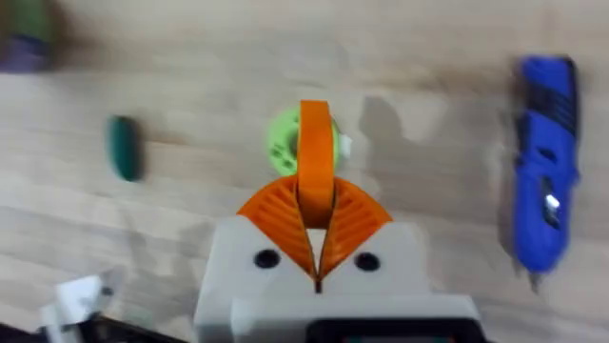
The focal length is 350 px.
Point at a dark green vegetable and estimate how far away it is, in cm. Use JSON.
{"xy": [126, 151], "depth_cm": 47.5}
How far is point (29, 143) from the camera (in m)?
0.553
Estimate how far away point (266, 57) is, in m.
0.429
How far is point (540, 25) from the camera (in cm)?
35.0
